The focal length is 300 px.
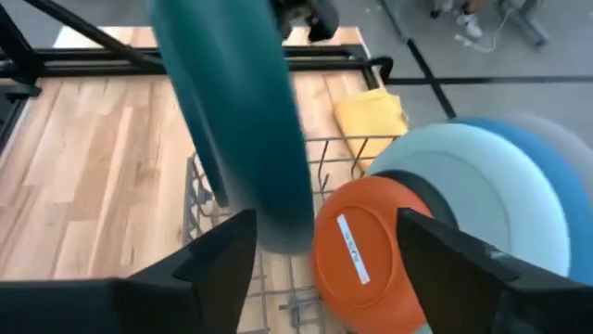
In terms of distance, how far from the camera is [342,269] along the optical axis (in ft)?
1.222

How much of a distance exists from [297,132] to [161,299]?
0.073 m

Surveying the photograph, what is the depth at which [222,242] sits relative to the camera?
7.6 cm

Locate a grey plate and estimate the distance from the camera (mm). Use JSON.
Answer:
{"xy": [482, 200], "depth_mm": 300}

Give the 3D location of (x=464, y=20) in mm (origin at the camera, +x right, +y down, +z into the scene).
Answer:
(1387, -1228, 2475)

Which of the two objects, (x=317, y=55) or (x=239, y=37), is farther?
(x=317, y=55)

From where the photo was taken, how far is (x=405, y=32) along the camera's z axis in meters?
2.238

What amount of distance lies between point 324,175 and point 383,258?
0.247 m

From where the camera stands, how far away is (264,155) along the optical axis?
0.111 m

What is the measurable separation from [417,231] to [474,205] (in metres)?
0.263

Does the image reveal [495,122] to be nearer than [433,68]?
Yes

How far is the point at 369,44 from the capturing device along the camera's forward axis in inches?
84.77

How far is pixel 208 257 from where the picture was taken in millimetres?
68

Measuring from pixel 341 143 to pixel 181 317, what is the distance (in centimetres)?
57.0

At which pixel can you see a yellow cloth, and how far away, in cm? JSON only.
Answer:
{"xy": [372, 117], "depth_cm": 62.0}

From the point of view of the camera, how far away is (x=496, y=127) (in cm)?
32.0

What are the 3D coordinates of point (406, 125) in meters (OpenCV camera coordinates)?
(0.226, -0.089, 0.625)

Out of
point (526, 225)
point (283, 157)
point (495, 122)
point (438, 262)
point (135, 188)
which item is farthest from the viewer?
point (135, 188)

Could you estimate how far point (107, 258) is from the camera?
444mm
